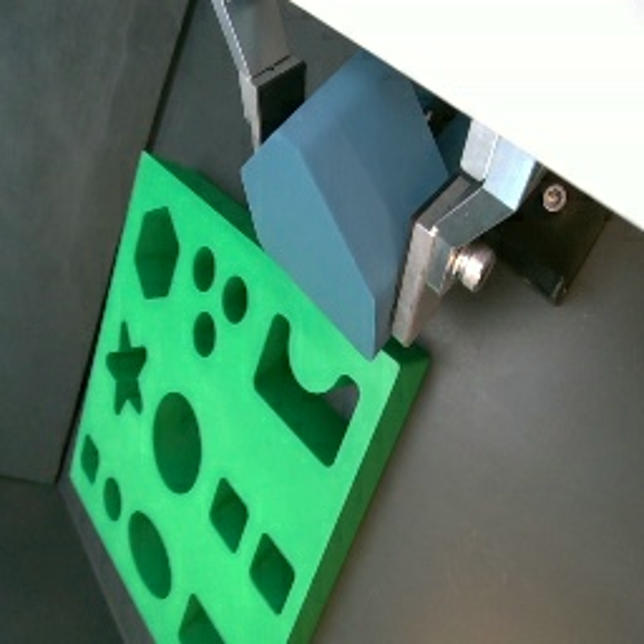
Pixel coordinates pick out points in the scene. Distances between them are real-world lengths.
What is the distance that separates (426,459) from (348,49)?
7.81 inches

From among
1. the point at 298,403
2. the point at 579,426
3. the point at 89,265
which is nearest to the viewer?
the point at 579,426

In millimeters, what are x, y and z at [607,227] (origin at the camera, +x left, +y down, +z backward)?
(-135, -34, -180)

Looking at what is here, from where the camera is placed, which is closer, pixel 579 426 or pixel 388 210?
pixel 388 210

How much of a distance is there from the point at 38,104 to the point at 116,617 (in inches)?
14.62

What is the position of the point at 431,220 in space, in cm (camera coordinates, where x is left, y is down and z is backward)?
(-3.5, -2.3, -11.7)

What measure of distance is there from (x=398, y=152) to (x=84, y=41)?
31.9 centimetres

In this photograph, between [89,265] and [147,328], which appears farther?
[89,265]

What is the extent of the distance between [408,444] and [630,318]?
117 millimetres

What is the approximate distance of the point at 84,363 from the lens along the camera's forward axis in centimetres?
41.8

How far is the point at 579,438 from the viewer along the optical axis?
18.6 cm

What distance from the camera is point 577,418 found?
187 mm

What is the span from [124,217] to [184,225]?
0.483ft

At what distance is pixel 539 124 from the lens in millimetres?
67

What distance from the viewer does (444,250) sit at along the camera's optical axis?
0.375ft

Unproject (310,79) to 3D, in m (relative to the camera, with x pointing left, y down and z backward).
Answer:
(0.003, -0.127, -0.269)

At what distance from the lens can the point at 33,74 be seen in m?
0.32

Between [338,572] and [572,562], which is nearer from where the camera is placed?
[572,562]

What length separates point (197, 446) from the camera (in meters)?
0.31

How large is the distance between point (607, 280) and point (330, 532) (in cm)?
16.1

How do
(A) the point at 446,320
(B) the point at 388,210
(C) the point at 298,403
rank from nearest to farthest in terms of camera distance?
(B) the point at 388,210
(A) the point at 446,320
(C) the point at 298,403

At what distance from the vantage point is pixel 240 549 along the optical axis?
0.782 feet

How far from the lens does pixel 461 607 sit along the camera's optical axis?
0.707ft
